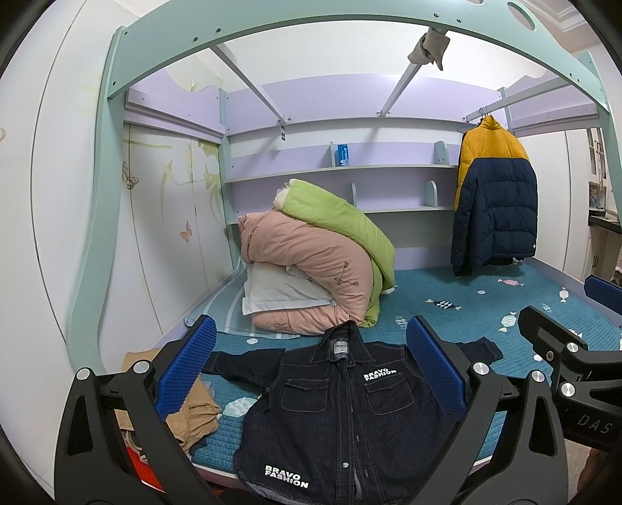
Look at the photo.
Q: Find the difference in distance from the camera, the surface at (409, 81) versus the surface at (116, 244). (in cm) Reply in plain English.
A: In this image, the surface at (409, 81) is behind the surface at (116, 244) by roughly 12 cm.
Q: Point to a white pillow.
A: (283, 290)
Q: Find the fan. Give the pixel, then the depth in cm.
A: No fan in view, so I can't say.
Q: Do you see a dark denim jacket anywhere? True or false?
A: true
